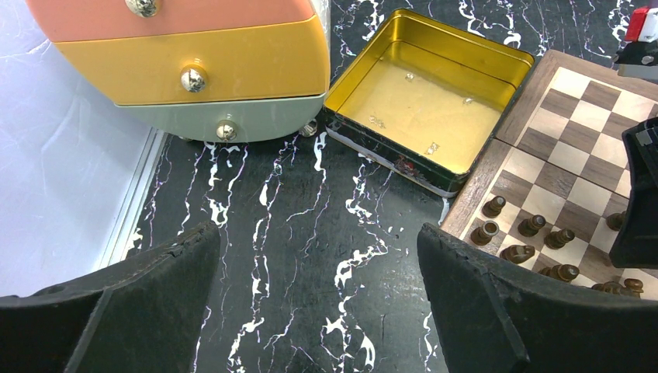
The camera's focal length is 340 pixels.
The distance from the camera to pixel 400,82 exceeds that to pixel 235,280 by 6.7 centimetres.
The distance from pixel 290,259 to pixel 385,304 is 10.5 centimetres.
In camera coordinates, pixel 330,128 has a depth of 38.9 centimetres.
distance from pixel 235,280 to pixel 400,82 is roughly 30.3 centimetres
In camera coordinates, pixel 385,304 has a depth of 32.1 centimetres.
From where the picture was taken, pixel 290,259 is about 35.1 centimetres away.
